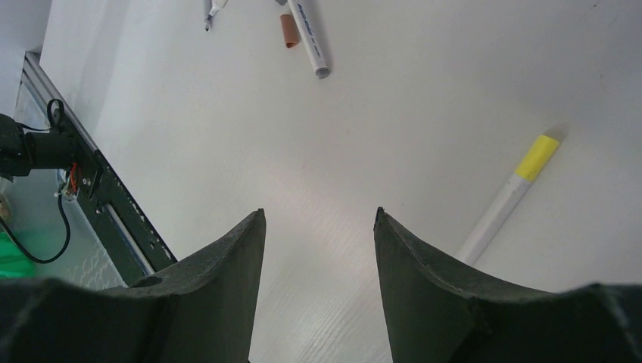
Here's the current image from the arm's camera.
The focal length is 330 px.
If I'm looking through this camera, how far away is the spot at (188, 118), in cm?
41.6 cm
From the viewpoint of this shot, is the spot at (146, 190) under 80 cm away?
yes
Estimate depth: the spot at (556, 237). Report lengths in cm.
21.7 cm
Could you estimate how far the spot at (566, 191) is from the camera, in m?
0.213 m
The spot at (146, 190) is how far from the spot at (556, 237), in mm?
491 mm
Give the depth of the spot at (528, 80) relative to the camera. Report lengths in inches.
8.7 in
